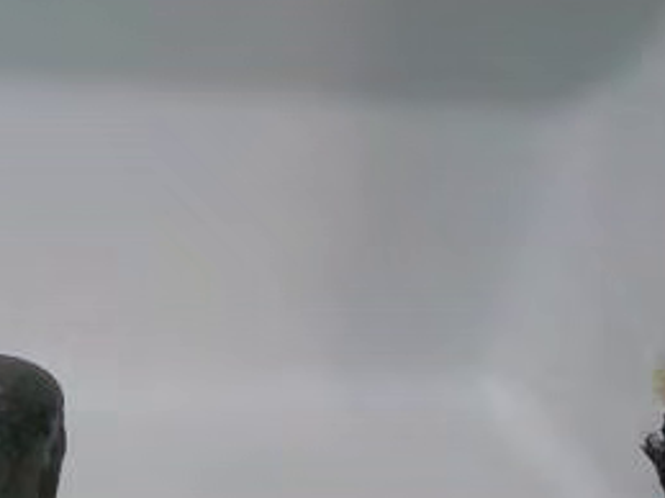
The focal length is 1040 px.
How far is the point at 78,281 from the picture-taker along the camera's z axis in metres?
0.28

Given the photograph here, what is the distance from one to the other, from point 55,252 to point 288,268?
6.4cm

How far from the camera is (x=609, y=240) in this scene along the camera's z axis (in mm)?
275

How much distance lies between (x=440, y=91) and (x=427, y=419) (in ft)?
0.30

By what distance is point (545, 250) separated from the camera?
0.29m

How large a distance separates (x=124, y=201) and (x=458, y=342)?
0.347ft

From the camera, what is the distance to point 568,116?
281mm

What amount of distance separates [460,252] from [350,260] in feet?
0.10

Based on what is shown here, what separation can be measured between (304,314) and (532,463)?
7.6 centimetres

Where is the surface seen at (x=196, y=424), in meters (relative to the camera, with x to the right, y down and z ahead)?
(-0.038, 0.049, 0.284)

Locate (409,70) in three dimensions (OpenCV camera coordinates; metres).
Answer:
(0.019, -0.045, 0.273)

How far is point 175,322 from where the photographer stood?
29.1 cm

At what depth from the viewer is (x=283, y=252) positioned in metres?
0.29

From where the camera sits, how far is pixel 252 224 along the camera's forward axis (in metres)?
0.28

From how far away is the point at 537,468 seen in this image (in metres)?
0.29

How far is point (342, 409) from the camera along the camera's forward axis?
0.30 meters

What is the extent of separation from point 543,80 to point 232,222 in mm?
89

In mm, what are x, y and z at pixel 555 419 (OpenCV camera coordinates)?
(62, 48, 290)
